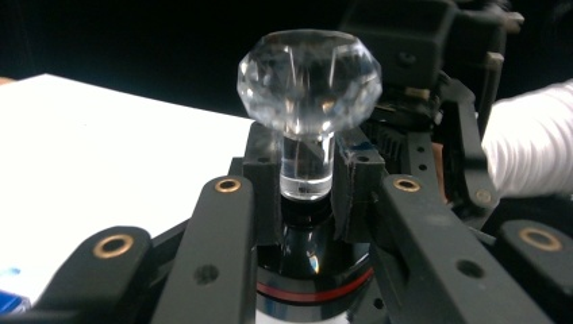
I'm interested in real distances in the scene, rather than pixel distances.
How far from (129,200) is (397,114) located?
0.232 m

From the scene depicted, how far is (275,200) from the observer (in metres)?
0.082

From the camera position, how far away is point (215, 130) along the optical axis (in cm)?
41.2

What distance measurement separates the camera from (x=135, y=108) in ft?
1.401

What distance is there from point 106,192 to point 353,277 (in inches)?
9.77

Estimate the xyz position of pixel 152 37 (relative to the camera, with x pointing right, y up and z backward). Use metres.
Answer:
(-0.466, 0.433, -1.006)

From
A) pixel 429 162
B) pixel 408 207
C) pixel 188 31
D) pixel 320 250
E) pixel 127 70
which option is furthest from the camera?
pixel 127 70

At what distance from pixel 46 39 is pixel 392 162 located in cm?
145.8

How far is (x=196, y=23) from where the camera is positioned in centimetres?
94.6

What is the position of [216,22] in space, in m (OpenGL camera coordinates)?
(-0.222, 0.445, -0.926)

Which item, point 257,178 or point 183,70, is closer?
point 257,178

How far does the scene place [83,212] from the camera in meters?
0.235

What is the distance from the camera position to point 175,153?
0.340 m

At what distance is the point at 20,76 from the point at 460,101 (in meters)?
1.500

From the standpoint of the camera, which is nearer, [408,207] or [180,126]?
[408,207]

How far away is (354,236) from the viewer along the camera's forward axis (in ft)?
0.288

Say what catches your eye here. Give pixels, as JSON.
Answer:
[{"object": "white sleeve", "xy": [530, 138]}, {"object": "shiny glass knob", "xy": [308, 77]}]

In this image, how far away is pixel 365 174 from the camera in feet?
0.267
